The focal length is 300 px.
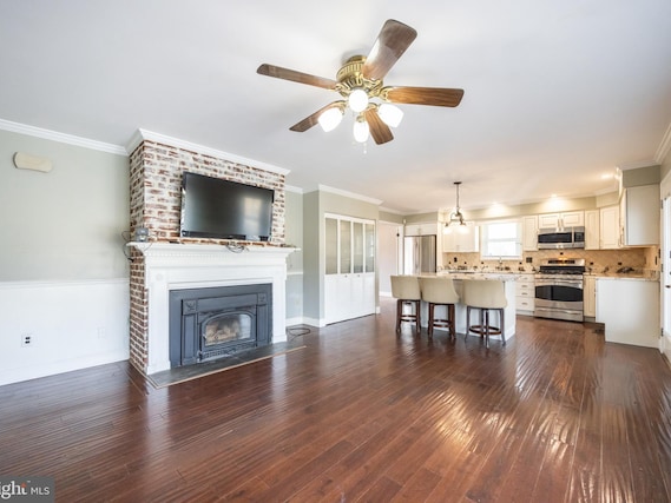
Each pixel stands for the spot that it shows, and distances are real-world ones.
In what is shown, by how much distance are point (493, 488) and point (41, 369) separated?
173 inches

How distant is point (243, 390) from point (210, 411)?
1.37 feet

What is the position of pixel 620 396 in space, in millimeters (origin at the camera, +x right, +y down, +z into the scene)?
(2664, 1349, 2626)

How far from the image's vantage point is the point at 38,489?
178 cm

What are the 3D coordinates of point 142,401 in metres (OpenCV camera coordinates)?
(-1.73, 1.35, 2.78)

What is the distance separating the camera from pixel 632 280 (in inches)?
162

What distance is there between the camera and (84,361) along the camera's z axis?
3584 mm

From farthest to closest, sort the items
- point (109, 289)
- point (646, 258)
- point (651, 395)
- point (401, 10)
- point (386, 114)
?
point (646, 258)
point (109, 289)
point (651, 395)
point (386, 114)
point (401, 10)

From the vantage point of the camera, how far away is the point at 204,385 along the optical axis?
10.2 ft

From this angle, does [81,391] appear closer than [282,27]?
No

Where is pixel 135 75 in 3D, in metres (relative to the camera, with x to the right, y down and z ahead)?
(-1.53, -1.36, 2.38)

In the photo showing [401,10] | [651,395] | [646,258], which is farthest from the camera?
[646,258]

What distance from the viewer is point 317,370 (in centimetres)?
344

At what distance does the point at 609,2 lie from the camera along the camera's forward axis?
1.55m

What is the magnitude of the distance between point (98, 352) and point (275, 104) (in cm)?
353

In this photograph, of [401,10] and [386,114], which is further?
[386,114]

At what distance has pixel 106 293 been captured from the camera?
3743 mm

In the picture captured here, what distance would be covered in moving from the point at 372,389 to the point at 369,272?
12.8ft

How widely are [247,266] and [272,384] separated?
173cm

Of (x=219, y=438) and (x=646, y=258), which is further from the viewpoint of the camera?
(x=646, y=258)

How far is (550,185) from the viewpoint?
535cm

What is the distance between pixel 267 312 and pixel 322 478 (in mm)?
2831

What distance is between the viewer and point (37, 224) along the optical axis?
339 centimetres
